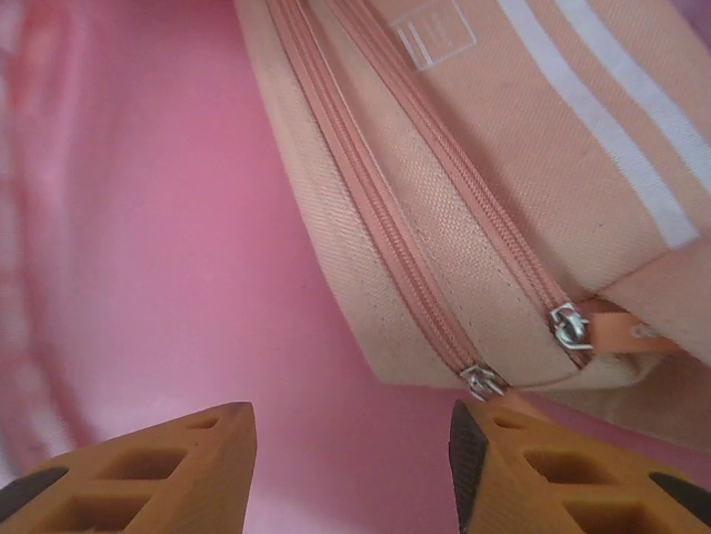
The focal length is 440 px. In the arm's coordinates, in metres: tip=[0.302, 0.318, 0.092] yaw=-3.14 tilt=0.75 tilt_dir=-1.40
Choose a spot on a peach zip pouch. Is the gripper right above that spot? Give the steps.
Peach zip pouch: at (468, 211)
Spot straight below the gripper: (379, 410)
Error right in the picture ≈ 0.026 m
Error up in the picture ≈ 0.049 m
Picture right, in the arm's axes = (cos(yaw), sin(yaw)) = (cos(-3.14), sin(-3.14)) = (-1.000, -0.002)
Picture up, in the arm's axes = (-sin(yaw), cos(yaw)) = (0.002, -1.000)
Move = error right * picture right + error up * picture up = 0.026 * (-1.000, -0.002) + 0.049 * (0.002, -1.000) = (-0.026, -0.049) m
Goal = tip + move = (0.302, 0.318) + (-0.026, -0.049) = (0.276, 0.269) m
Distance to move = sqrt((-0.026)^2 + (-0.049)^2) = 0.055 m
Lined up (within 0.02 m)? 0.055 >= 0.02, so no
